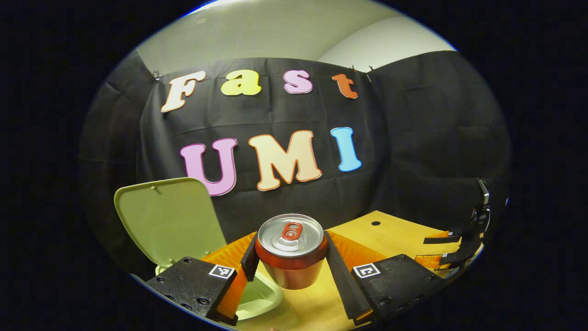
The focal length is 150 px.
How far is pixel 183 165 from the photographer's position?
533 millimetres

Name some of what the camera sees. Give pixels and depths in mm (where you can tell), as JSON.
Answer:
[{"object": "red pop can", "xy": [291, 250], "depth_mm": 89}, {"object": "lid", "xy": [172, 223]}]

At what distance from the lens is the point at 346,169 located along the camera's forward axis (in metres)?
0.777

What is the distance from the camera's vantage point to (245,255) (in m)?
0.081

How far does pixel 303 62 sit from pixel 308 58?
1412 millimetres

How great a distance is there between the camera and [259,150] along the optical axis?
2.128 ft

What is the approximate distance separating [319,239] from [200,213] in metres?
0.190

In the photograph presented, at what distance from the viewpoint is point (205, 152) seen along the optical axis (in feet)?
1.865

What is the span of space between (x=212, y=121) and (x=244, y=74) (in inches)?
15.13

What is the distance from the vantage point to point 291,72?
2.346 feet

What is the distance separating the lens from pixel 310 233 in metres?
0.103

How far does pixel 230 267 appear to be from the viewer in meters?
0.063

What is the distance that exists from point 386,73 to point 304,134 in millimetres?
784

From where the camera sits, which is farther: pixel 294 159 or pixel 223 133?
pixel 294 159

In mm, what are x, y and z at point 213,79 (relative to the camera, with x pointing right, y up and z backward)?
(-447, 558, -587)

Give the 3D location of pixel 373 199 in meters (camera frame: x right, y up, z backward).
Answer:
(0.531, -0.240, -0.836)

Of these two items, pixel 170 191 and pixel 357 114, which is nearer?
pixel 170 191

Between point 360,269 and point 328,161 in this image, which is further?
point 328,161
